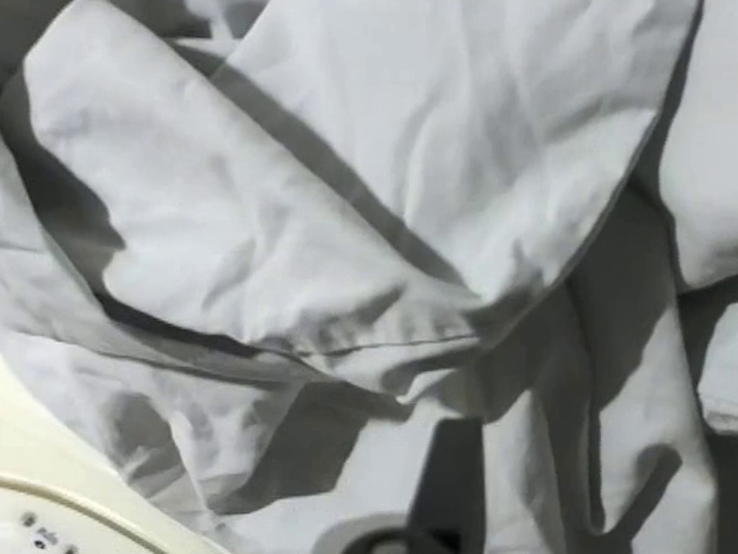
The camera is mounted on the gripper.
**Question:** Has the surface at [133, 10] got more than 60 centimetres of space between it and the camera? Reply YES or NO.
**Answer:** NO

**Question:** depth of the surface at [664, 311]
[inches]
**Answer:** 9.5

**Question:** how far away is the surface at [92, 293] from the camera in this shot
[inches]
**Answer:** 10.8

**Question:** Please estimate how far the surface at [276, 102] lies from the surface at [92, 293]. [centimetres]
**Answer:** 6.9

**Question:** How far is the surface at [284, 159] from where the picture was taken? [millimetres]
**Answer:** 241

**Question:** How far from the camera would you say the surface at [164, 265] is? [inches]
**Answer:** 10.6

